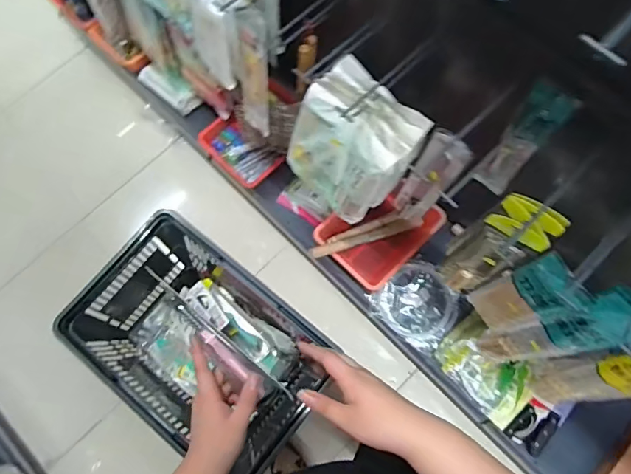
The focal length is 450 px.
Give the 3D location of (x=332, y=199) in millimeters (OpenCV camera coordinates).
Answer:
(35, -87, 1080)

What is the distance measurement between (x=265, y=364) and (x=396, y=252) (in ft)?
2.138

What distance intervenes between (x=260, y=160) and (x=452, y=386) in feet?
3.095

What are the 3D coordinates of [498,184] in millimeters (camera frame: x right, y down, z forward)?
(424, -121, 1110)

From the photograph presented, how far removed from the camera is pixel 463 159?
841 millimetres

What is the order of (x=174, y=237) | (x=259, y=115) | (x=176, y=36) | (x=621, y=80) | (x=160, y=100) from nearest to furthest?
1. (x=621, y=80)
2. (x=174, y=237)
3. (x=259, y=115)
4. (x=176, y=36)
5. (x=160, y=100)

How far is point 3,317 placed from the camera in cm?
170.1

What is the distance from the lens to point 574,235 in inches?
58.51

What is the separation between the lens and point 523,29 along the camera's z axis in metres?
0.825

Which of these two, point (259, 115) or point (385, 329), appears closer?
point (259, 115)

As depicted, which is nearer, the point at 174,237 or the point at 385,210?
the point at 174,237

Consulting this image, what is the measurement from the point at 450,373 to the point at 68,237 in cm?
152.3

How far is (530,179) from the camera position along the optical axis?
162.3 centimetres

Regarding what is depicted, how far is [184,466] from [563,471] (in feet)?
4.053

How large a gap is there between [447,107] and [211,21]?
764 millimetres

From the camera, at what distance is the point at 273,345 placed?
1.015 m

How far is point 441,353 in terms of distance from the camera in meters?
1.408

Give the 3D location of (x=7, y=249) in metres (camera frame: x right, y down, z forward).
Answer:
(-1.206, 0.049, 1.680)

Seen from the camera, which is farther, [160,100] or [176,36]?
[160,100]

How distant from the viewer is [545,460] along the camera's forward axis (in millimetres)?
1359

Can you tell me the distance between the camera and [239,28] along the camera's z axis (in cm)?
96.7

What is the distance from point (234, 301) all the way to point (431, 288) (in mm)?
681

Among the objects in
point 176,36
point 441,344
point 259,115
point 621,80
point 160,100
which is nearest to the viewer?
point 621,80
